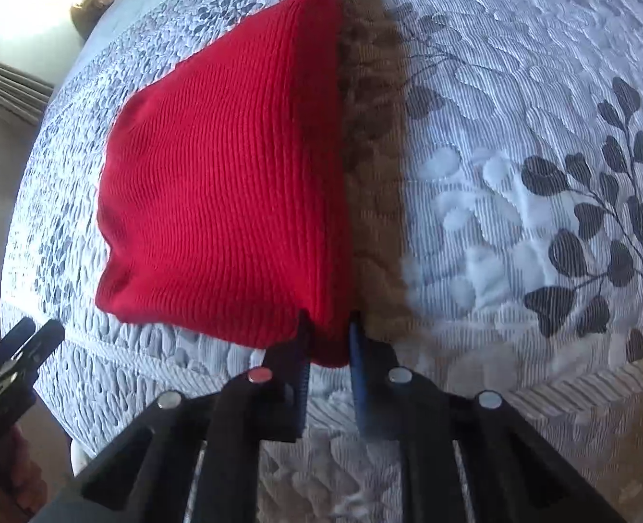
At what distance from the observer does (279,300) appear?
129 millimetres

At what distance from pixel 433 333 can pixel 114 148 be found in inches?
10.32

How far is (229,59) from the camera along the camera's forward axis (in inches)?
5.47

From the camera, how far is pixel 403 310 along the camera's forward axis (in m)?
0.124

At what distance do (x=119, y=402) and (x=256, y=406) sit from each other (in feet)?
0.729

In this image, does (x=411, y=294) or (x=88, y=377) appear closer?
(x=411, y=294)

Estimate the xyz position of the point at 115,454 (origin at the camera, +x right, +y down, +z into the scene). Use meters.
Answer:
(-0.050, 0.048, 0.047)

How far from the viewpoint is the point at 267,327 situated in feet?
0.426

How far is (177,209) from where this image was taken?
15.6 cm

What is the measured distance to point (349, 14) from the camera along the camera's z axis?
0.165m

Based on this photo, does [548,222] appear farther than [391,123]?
No

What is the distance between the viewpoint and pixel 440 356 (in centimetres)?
11.5

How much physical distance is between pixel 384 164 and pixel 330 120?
34 mm

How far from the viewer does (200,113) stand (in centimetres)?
14.9

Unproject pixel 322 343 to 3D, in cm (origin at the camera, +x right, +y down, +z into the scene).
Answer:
(0.1, 3.3, 11.7)

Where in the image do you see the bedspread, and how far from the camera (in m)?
(543, 173), 0.103 m

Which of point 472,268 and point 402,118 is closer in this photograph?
point 472,268

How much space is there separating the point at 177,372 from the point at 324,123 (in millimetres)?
175
